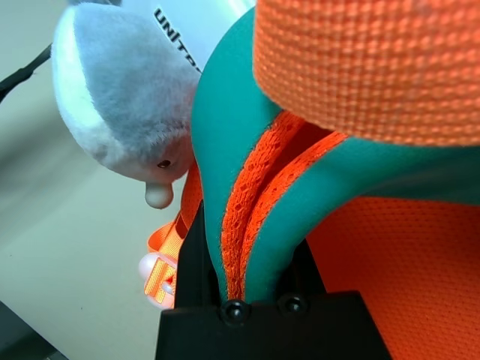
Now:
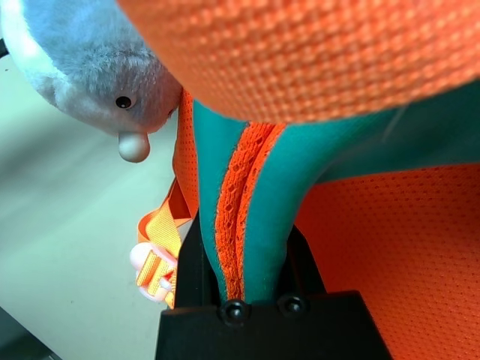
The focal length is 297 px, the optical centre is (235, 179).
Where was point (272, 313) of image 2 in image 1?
on the gripper
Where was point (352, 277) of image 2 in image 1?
hidden
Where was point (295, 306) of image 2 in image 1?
on the gripper
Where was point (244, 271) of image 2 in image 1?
moved
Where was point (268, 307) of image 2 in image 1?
on the gripper
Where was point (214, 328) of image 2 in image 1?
on the gripper
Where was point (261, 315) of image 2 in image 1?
on the gripper
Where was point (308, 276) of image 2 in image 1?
on the gripper
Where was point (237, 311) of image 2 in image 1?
on the gripper
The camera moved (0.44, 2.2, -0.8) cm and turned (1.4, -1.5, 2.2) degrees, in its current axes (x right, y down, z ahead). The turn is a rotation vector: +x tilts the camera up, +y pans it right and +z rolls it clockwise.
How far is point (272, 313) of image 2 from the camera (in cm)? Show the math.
Match in image 1: it moves with the camera, so can't triangulate
Depth by eye ≈ 6.9 cm
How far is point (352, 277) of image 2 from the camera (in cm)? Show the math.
Match in image 1: hidden, so can't triangulate
Depth by eye ≈ 15.1 cm
